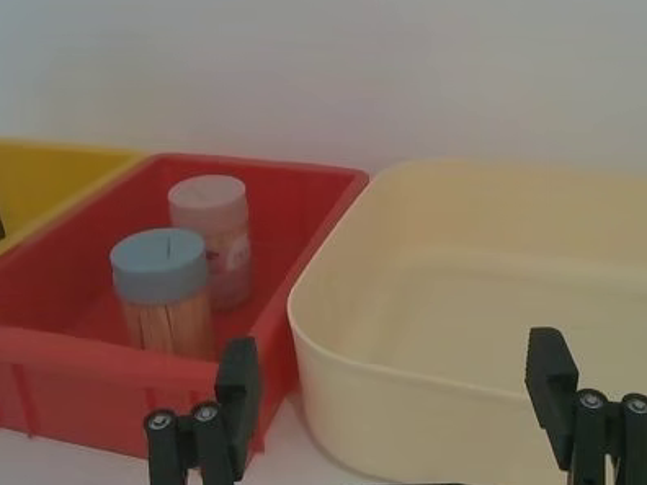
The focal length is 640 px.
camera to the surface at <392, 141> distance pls About 51.7 cm
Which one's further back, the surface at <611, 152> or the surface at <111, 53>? The surface at <111, 53>
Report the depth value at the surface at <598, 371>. About 35.9 cm
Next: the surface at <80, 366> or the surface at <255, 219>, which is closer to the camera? The surface at <80, 366>
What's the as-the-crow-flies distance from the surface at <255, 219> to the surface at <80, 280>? About 13.3 cm
